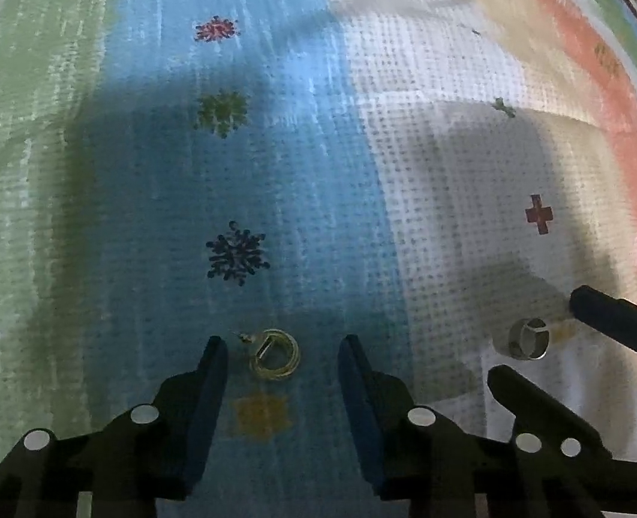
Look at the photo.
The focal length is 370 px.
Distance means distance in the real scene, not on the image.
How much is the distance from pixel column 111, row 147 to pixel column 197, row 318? Around 7.7 cm.
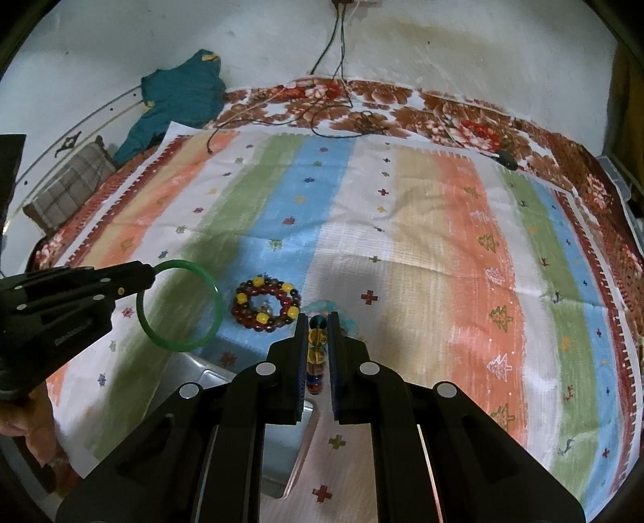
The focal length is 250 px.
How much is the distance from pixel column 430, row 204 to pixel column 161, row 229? Around 49.7 cm.
